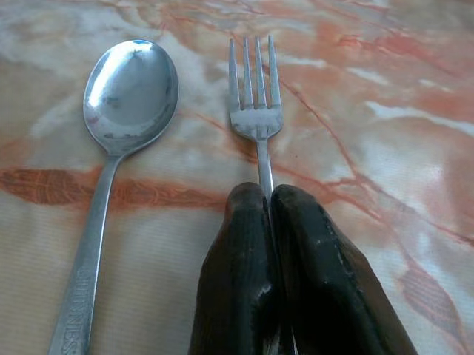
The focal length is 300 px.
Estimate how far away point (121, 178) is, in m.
0.119
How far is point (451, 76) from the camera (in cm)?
16.9
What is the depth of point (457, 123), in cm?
14.6
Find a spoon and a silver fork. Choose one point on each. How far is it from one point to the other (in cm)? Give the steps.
Spoon: pixel (130, 95), depth ≈ 13.4 cm
Silver fork: pixel (257, 122), depth ≈ 13.8 cm
Offset across the image ≈ 5.8 cm
Depth offset = 13.8 - 13.4 = 0.4 cm
Total distance = √(offset across the image² + depth offset²) = √(5.8² + 0.4²) = 5.8 cm
